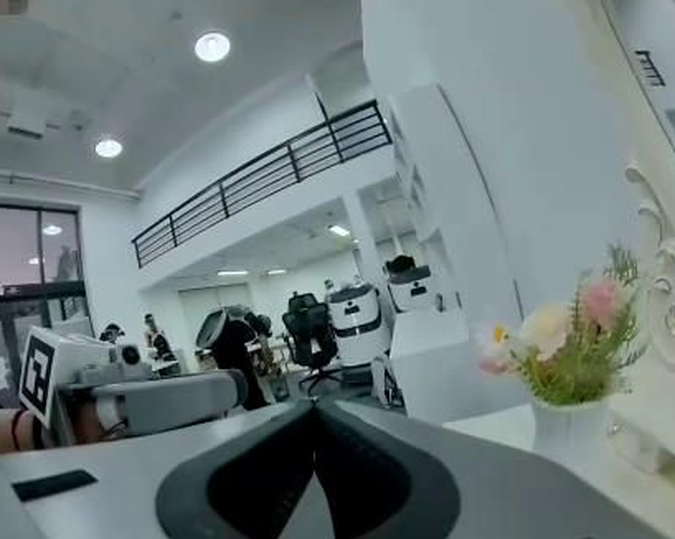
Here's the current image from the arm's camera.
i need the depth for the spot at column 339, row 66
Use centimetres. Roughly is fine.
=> ~376 centimetres
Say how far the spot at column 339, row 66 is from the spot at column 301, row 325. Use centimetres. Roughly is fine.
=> ~441 centimetres
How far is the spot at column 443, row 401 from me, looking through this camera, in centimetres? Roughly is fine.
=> ~103 centimetres
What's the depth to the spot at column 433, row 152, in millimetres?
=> ~1008 millimetres
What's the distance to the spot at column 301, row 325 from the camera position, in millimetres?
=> ~2661 millimetres
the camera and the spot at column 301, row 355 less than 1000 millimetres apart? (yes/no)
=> no
